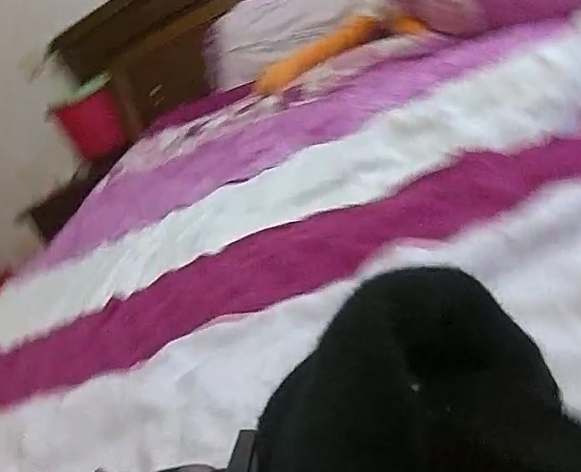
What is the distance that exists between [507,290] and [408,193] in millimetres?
221

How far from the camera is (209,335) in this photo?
0.488m

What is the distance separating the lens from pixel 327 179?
701 millimetres

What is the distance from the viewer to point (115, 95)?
6.887ft

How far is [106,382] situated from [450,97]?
471mm

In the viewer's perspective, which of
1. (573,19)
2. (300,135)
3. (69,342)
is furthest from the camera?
(300,135)

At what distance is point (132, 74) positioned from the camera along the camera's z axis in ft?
6.829

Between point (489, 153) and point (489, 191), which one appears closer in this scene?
point (489, 191)

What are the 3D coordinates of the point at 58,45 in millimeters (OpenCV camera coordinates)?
(-865, -732, 2147)

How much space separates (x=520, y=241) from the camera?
0.375m

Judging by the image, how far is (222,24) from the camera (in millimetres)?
1916

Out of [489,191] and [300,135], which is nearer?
[489,191]

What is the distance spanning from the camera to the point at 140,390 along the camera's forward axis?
0.466 m

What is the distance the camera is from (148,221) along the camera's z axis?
42.24 inches

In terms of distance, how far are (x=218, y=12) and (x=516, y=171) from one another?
5.492ft

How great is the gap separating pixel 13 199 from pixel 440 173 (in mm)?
2367

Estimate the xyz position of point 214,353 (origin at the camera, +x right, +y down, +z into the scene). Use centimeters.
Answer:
(-5.7, 8.8, 45.8)

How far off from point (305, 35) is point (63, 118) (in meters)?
0.904

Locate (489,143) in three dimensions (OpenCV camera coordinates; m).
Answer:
(0.192, -0.092, 0.575)

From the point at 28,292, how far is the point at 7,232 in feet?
5.754

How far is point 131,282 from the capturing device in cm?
76.4

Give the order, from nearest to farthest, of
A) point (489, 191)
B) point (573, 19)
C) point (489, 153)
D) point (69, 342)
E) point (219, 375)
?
point (219, 375) < point (489, 191) < point (489, 153) < point (69, 342) < point (573, 19)

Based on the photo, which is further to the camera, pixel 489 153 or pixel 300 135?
pixel 300 135
